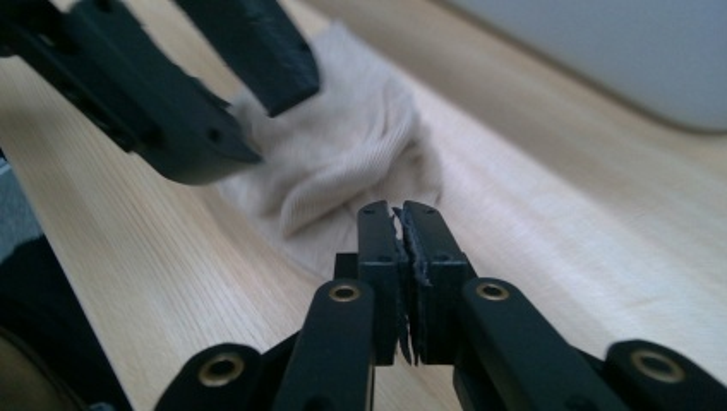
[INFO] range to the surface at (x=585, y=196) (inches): 6
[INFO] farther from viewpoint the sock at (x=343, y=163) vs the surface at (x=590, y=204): surface at (x=590, y=204)
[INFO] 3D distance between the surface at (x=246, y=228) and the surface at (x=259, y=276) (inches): 1
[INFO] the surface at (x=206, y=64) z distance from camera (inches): 8
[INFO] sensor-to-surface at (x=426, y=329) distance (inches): 3
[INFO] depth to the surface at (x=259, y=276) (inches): 6
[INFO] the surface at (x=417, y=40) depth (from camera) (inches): 7
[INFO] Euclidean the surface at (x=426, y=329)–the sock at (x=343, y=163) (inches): 2
